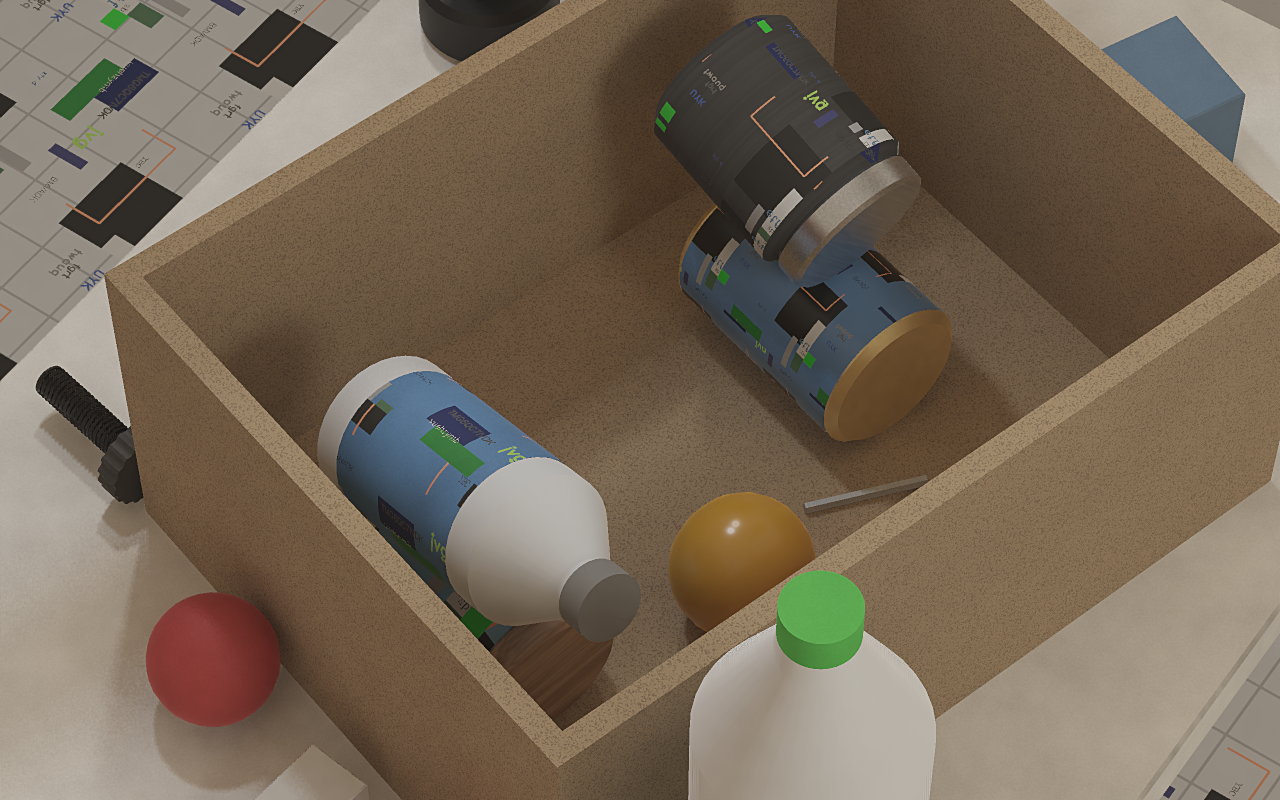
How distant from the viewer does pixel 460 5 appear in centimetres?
186.6

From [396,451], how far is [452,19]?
35.5 centimetres

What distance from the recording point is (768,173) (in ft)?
5.446

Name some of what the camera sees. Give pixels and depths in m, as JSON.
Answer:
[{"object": "can", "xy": [823, 331], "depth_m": 1.706}, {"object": "jar", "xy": [786, 149], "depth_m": 1.658}]

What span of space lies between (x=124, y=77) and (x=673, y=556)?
53.03 inches

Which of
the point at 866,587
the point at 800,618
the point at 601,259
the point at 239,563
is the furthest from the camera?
the point at 601,259

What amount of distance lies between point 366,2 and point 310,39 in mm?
55

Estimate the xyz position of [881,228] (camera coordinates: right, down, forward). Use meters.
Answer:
(0.105, -0.075, 1.703)

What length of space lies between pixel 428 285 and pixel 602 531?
23.8 centimetres

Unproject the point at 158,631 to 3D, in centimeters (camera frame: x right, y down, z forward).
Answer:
(-20.2, 9.7, 164.2)

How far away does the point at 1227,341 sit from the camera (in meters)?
1.610

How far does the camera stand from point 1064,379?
1774 millimetres

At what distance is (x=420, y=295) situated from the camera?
1.744 metres

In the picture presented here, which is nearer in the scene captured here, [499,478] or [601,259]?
[499,478]

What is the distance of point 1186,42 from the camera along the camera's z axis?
71.80 inches

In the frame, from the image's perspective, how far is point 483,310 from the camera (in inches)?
70.38

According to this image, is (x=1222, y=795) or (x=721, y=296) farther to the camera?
(x=1222, y=795)

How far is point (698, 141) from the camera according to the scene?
1.676 meters
